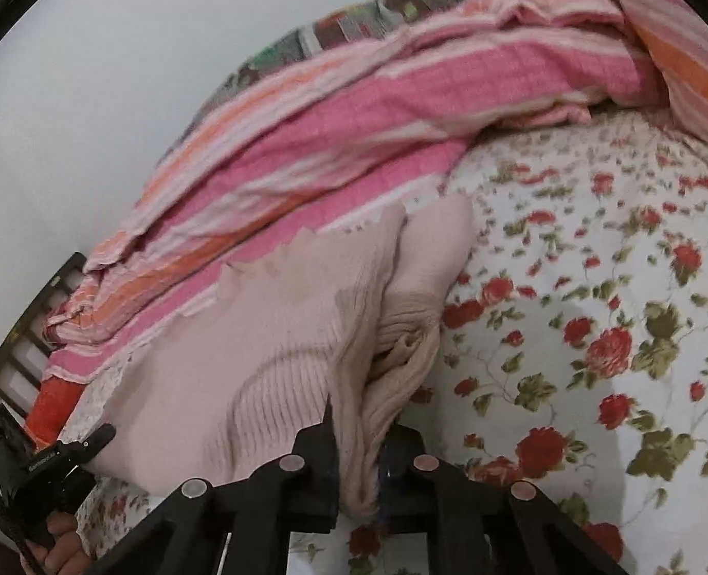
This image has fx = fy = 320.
distance from camera to pixel column 455, row 502? Give it in inches.
around 2 in

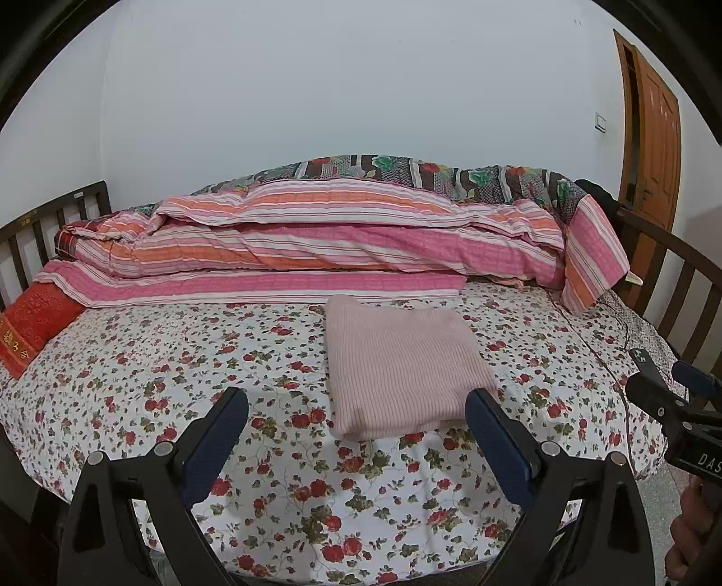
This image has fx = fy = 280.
distance from camera to pixel column 266, row 172? Give it in inches.
around 27 in

